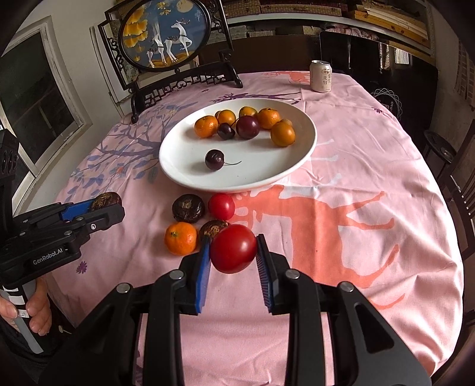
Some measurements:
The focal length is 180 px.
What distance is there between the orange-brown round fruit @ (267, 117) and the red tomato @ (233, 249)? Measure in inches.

9.9 in

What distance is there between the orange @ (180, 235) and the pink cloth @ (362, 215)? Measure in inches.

8.2 in

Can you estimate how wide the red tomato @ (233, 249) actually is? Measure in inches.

1.2 in

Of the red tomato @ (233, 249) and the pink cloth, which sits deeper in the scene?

the pink cloth

